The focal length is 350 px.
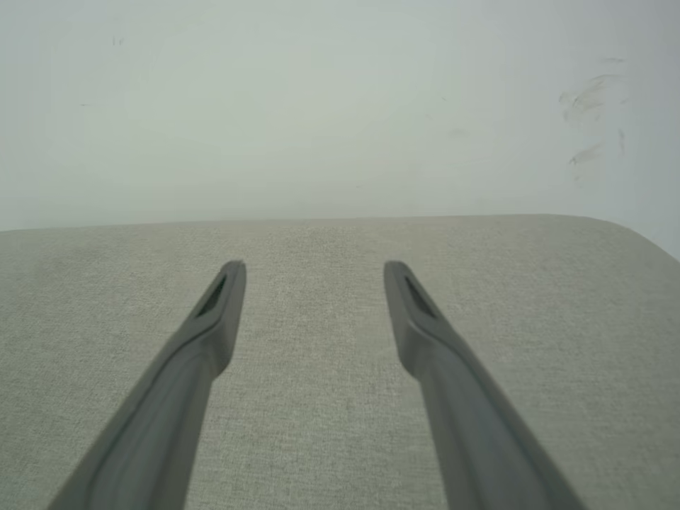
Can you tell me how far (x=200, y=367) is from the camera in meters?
0.073

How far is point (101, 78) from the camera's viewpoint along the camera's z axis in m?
0.548

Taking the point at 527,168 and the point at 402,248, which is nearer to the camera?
the point at 402,248

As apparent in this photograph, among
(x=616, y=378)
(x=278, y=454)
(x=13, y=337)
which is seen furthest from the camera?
(x=13, y=337)

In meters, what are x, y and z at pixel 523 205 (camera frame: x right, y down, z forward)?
(0.326, -0.090, 0.643)

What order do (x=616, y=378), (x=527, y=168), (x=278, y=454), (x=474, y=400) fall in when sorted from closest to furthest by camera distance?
(x=474, y=400), (x=278, y=454), (x=616, y=378), (x=527, y=168)

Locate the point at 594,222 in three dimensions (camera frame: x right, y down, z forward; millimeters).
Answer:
(330, -43, 470)

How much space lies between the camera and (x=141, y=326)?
0.297m

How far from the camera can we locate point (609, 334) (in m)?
0.285

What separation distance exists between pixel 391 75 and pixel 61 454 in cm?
59.1

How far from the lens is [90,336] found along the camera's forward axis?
28.8 centimetres

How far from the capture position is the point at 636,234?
44.2 cm

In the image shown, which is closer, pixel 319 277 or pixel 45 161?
pixel 319 277

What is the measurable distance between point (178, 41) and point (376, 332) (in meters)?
0.547

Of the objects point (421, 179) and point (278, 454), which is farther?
point (421, 179)

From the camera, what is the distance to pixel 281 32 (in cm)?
51.3

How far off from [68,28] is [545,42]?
0.746 meters

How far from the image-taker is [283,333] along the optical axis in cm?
28.5

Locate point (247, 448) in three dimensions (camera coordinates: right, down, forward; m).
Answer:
(-0.058, 0.120, 0.211)

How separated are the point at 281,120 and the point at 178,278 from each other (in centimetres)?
34.6

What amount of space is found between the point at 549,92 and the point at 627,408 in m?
0.489

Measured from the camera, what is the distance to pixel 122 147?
2.001ft

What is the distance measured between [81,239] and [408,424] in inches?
19.52
